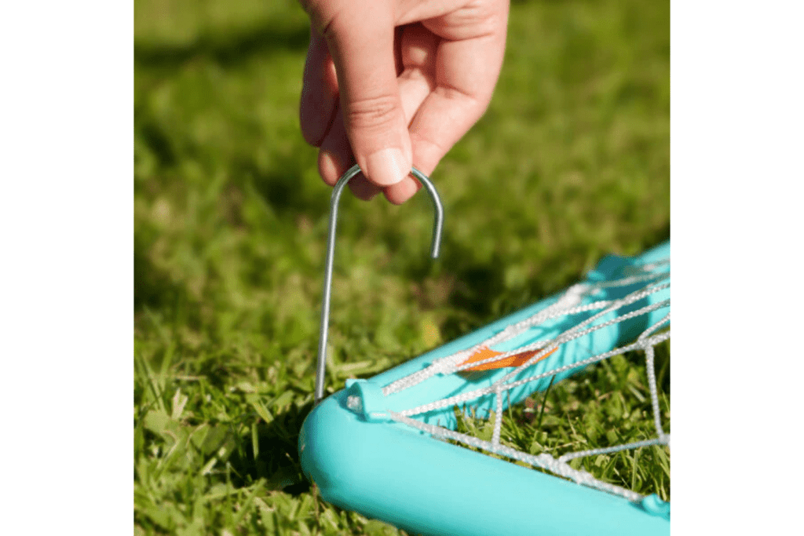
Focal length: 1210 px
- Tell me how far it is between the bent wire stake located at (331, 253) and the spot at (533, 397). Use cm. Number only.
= 10.7
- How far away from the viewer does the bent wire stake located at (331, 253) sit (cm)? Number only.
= 43.6
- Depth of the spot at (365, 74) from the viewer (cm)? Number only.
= 39.9
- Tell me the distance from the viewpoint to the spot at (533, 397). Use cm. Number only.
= 48.3
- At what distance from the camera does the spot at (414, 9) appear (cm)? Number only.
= 45.1
